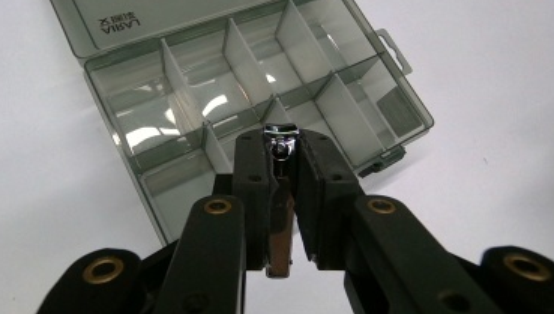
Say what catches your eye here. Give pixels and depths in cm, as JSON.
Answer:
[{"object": "small shiny metal nail clipper", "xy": [280, 205], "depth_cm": 9.3}]

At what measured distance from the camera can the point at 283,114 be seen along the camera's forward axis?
0.687 feet

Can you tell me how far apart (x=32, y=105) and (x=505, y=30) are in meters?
0.433

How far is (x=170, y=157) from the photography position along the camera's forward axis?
207 millimetres

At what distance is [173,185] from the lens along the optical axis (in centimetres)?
21.5

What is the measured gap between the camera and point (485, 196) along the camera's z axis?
0.279 m

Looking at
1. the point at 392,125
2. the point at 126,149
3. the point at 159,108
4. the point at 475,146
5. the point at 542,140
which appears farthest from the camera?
the point at 542,140

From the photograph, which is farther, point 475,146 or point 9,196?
point 475,146

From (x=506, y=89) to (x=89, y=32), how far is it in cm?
36.5

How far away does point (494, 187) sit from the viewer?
284 millimetres

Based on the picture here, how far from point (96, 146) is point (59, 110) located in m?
0.036

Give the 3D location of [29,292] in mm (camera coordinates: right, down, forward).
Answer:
(-141, 77, 177)

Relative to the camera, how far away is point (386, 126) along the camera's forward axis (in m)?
0.271

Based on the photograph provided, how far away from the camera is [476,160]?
28.8 cm

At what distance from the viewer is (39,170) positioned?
0.197 m

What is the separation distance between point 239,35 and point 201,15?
0.186ft

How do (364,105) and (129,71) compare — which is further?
(364,105)

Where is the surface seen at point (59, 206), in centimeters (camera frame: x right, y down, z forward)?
(-13.5, 3.1, 19.4)
